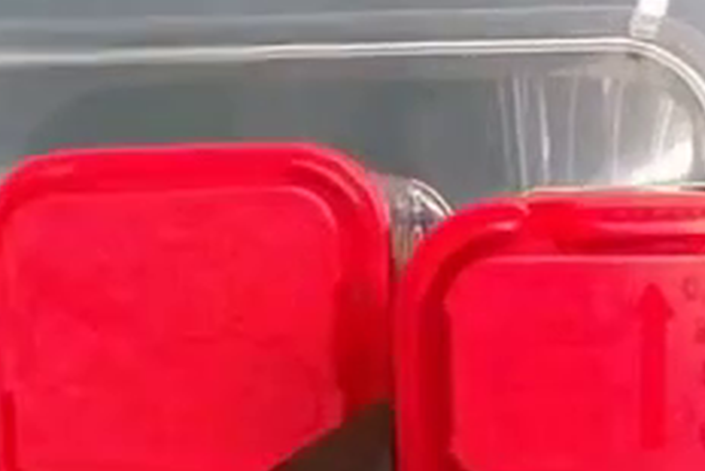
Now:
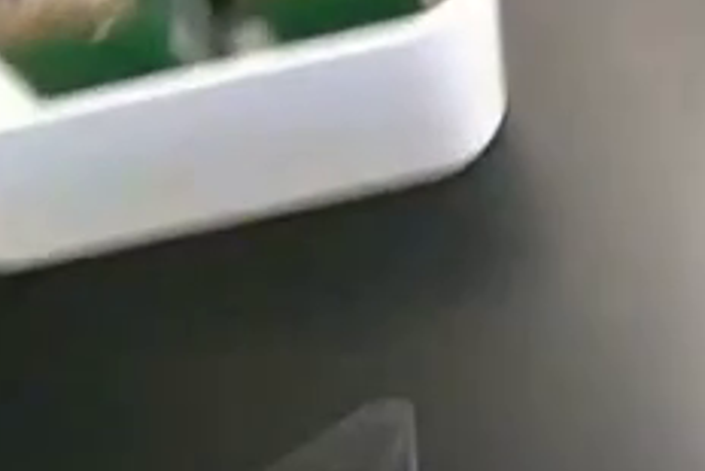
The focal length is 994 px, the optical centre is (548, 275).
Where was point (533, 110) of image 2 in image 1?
out of view
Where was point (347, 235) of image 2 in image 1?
out of view
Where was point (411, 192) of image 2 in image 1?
out of view
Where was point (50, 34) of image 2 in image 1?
out of view
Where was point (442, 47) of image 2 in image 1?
out of view
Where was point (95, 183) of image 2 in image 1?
out of view
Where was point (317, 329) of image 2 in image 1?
out of view
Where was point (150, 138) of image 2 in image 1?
out of view
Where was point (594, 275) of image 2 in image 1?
out of view
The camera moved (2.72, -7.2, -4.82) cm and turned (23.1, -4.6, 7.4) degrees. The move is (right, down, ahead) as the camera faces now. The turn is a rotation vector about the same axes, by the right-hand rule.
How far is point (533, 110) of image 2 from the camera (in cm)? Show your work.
In image 1: out of view, so can't triangulate
Depth ~ 30.5 cm
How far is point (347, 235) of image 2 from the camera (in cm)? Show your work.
In image 1: out of view, so can't triangulate
Depth ~ 29.7 cm
